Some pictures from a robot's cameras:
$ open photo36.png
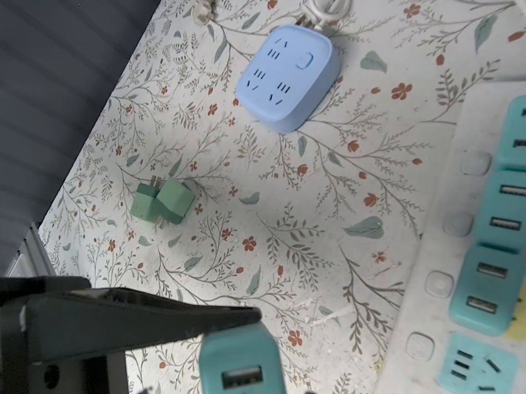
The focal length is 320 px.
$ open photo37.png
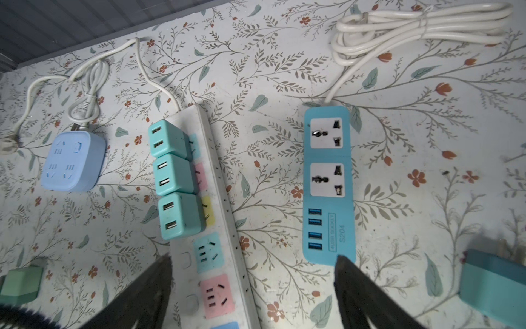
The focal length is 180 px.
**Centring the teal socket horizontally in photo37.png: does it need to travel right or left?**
right

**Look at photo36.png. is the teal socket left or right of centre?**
right

